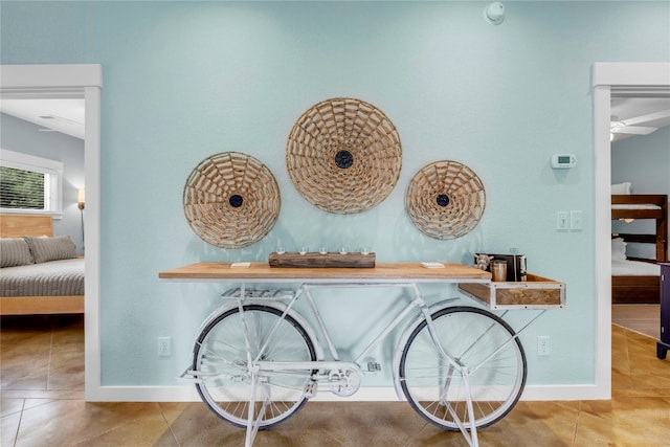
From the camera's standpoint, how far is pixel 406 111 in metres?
2.04

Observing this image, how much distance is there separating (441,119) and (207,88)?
1.40 meters

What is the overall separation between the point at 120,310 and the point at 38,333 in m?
2.10

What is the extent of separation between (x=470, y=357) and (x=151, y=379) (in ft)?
6.25

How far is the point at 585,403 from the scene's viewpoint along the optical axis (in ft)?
6.54

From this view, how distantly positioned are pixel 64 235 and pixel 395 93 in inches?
216

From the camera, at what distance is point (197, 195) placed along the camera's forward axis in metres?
1.98

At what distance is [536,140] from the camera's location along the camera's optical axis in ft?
6.71

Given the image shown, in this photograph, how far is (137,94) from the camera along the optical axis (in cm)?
204

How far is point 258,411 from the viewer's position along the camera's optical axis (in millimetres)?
1946

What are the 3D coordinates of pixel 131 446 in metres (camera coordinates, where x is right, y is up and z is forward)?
(-0.97, -1.06, 1.64)

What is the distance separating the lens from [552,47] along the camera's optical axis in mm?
2047

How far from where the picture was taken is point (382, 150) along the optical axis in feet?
6.49

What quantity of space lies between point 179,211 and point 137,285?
19.8 inches

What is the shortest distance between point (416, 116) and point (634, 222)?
211 inches

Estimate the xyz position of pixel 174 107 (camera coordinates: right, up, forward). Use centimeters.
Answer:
(-95, 69, 204)

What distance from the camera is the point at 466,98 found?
2.04 meters

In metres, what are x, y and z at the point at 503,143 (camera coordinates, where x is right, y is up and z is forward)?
(1.00, 0.47, 2.04)
